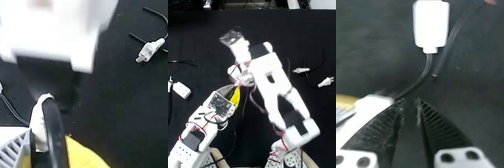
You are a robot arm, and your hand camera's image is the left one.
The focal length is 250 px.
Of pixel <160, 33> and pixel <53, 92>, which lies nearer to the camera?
pixel <53, 92>
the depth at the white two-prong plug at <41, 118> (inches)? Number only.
5
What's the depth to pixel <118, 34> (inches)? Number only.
15
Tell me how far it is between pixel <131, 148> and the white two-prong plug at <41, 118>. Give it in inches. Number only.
5
